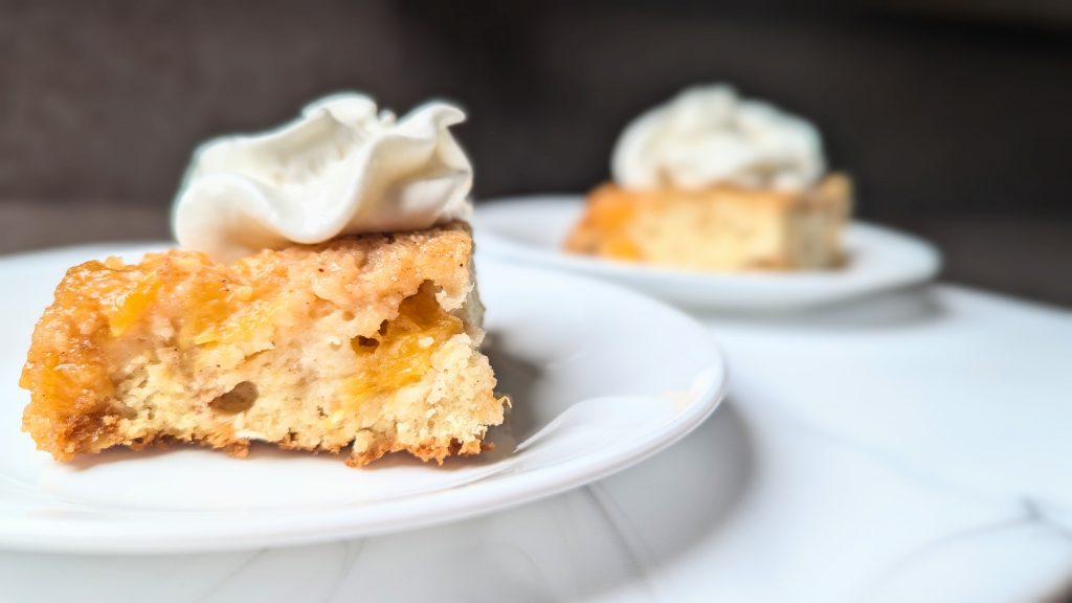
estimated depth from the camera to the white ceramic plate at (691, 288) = 14.5 inches
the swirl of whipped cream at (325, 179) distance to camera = 10.4 inches
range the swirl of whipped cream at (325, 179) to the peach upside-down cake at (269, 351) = 1.5 inches
